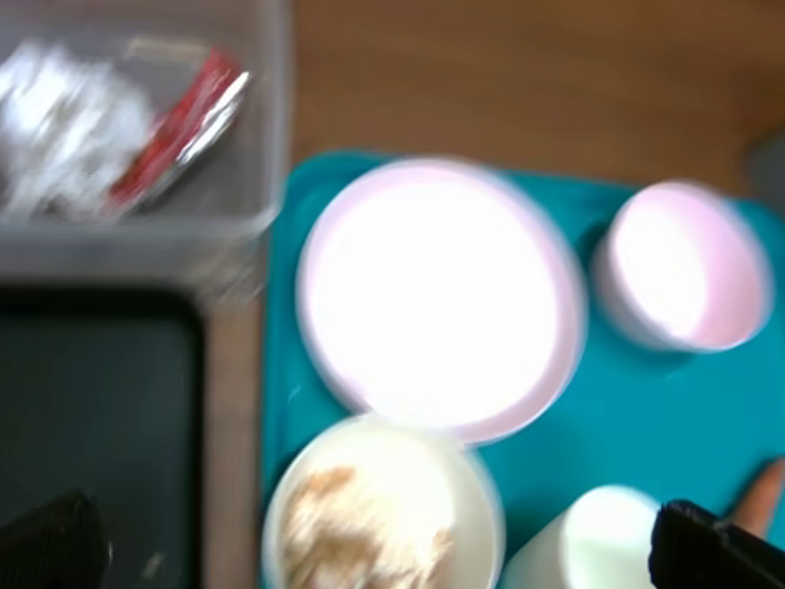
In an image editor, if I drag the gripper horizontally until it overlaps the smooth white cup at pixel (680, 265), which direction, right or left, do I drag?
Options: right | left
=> right
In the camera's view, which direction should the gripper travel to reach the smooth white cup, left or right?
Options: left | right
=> right
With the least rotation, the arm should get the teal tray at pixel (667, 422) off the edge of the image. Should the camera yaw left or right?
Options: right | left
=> left
